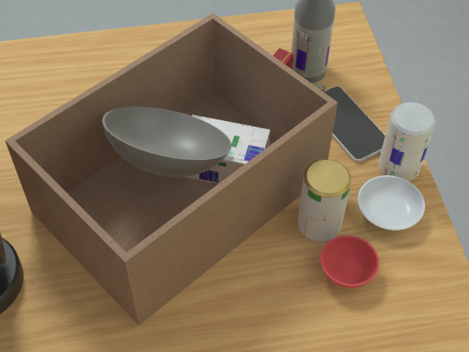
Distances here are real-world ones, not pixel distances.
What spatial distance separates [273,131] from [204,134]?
135 mm

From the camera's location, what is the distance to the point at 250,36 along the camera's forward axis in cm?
138.5

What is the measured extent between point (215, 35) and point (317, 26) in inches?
6.59

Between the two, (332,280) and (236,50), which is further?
(236,50)

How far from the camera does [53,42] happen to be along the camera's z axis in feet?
4.50

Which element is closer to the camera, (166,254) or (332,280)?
(166,254)

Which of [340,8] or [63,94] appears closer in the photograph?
[63,94]

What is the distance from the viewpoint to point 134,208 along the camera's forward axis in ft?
3.76

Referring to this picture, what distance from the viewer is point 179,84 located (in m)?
1.20

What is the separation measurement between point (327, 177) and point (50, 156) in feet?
1.31

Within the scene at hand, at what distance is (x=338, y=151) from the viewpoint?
1.22 m

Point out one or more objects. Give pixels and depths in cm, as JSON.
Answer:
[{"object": "can", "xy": [407, 140], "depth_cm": 109.8}]

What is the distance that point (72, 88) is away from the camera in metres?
1.30

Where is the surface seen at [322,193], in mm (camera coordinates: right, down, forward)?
(120, 23, 1019)

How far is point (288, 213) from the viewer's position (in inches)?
45.07

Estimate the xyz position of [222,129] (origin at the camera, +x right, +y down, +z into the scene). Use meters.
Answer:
(-0.019, -0.072, 1.157)

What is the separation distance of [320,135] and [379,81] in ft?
0.95

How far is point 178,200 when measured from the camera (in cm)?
115.5
